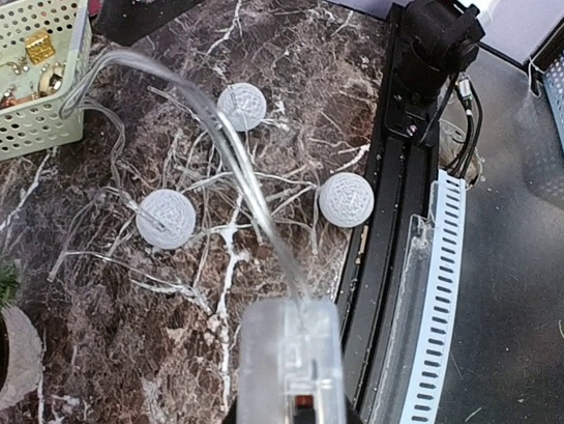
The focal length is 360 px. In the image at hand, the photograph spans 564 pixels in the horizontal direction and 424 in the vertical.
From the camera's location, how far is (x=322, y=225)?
1.117ft

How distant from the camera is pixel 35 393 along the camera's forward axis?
23.4 cm

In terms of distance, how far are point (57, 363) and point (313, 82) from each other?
410 mm

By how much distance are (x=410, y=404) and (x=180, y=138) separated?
0.347 m

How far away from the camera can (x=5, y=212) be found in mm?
294

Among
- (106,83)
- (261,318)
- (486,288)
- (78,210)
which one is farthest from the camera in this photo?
(106,83)

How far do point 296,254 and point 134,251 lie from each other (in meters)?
0.149

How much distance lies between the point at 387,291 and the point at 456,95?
0.307 metres

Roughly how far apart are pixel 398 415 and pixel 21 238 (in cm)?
39.8

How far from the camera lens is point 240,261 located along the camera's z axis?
315 mm

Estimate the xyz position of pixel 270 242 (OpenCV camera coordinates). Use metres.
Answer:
(-0.010, 0.027, 0.323)

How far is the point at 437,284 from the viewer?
331 millimetres

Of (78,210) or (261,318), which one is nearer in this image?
(261,318)

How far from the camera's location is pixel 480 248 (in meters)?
0.355

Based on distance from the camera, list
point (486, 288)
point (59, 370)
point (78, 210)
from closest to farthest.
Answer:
point (59, 370) < point (78, 210) < point (486, 288)

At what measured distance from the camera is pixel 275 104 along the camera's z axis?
1.289 feet

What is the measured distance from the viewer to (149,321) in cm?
28.1

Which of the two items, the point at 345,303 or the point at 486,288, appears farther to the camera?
the point at 486,288

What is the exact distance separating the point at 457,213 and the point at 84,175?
405 millimetres

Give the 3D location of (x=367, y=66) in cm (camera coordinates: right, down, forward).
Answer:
(11.6, -19.6, 44.6)

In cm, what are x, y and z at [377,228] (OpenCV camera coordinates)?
(9.6, 1.7, 34.8)

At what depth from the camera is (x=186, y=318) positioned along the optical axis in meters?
0.287

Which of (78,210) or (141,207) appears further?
(78,210)
